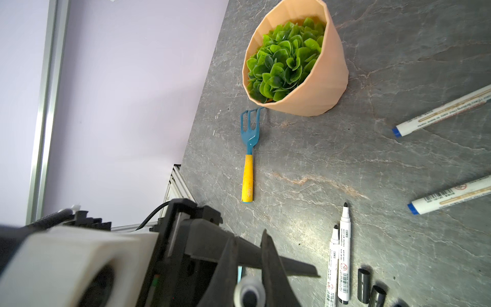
**Question:** Tell the distance of the fingers tips to the white pen near 249,293. [cm] Number only.
**Answer:** 3.3

